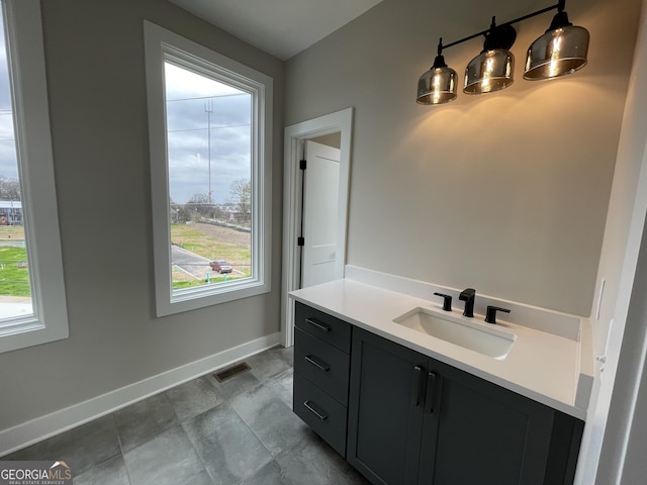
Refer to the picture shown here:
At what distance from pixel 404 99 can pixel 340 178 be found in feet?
2.18

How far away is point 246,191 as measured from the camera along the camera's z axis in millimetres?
2439

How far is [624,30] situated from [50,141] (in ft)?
8.74

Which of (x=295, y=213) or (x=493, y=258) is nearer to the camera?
(x=493, y=258)

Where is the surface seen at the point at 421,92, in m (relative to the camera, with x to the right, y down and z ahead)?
(0.50, -0.76, 1.36)

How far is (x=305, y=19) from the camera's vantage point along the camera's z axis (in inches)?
75.0

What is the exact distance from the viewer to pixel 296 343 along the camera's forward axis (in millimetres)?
1663

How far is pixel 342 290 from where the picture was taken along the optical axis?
5.80 feet

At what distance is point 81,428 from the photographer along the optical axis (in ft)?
5.48

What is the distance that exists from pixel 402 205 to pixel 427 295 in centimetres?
58

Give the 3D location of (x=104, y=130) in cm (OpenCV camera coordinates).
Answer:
(-133, -68, 163)

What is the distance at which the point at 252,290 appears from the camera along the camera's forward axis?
249cm

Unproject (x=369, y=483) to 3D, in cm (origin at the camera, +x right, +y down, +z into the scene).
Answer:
(24, 126, 140)

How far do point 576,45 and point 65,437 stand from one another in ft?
10.3

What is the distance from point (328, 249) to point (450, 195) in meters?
1.56

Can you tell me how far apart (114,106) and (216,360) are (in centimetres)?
201

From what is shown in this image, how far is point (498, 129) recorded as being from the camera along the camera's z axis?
1.32 m

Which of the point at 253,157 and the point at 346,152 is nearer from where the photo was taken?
the point at 346,152

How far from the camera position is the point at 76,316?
1.64 metres

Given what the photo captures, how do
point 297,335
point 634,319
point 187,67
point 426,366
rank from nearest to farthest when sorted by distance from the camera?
1. point 634,319
2. point 426,366
3. point 297,335
4. point 187,67

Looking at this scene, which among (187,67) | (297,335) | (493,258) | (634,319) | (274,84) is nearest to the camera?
(634,319)

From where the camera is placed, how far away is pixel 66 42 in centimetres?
147

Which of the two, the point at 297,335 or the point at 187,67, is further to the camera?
the point at 187,67
